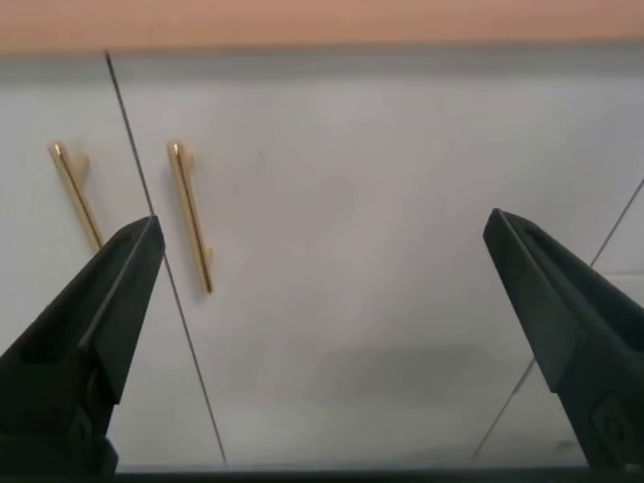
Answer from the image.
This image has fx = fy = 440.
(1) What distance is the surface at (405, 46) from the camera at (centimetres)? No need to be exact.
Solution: 27
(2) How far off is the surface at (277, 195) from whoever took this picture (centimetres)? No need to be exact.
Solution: 35
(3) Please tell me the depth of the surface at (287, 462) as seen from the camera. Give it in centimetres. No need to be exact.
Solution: 75
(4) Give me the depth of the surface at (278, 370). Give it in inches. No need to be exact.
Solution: 21
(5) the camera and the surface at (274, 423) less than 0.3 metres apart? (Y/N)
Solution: N
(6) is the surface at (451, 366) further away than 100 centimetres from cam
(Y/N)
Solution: N
